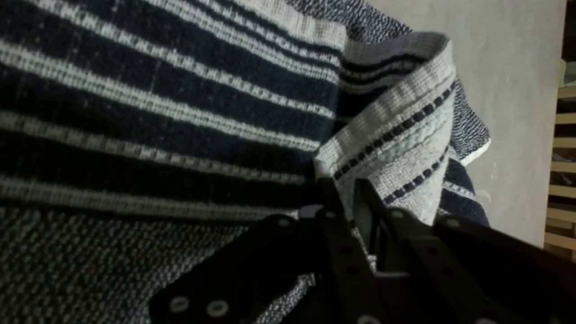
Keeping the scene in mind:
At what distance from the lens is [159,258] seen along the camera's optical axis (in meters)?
0.134

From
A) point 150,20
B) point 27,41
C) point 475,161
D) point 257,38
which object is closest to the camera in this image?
point 27,41

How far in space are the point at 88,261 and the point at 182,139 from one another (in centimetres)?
5.6

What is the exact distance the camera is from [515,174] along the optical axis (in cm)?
43.7

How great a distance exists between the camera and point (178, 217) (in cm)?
13.7

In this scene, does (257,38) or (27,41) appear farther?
(257,38)

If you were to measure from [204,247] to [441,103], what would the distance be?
5.21 inches

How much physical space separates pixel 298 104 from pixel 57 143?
102 millimetres

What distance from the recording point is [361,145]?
0.171 meters

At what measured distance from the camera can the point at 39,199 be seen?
0.356 feet

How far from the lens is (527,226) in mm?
482

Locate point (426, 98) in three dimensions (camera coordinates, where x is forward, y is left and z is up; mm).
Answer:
(161, -67, 32)

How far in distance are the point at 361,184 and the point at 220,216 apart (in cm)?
6.8

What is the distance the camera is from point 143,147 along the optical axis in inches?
4.98

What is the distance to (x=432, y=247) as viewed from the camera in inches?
3.90

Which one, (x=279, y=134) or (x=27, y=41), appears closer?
(x=27, y=41)

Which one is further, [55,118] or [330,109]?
[330,109]

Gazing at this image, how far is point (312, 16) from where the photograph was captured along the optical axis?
17.3cm

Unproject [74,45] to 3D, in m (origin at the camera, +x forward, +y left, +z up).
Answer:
(0.111, 0.071, 0.040)

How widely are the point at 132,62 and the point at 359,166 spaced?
113mm

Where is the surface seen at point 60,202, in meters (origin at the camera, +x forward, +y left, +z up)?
(0.112, 0.077, -0.013)

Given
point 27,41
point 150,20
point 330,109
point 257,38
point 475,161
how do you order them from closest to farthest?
point 27,41, point 150,20, point 257,38, point 330,109, point 475,161

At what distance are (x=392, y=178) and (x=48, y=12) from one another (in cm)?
15.3
